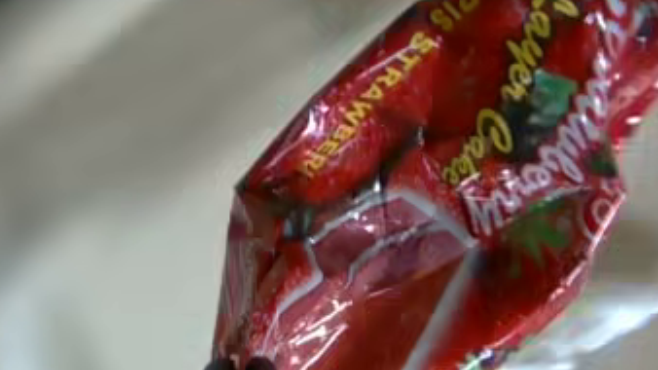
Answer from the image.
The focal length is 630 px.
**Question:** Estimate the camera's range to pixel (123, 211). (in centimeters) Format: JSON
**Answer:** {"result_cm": 13.7}

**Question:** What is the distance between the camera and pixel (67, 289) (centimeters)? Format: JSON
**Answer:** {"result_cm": 13.9}

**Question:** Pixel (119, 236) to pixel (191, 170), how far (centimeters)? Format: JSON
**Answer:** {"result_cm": 2.2}

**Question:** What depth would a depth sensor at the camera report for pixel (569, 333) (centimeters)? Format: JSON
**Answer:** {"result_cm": 18.4}

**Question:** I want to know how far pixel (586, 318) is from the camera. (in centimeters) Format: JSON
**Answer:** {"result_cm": 18.4}

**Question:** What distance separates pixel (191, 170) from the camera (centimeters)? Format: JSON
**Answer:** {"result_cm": 13.8}

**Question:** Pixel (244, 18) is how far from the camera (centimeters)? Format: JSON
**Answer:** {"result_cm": 13.3}

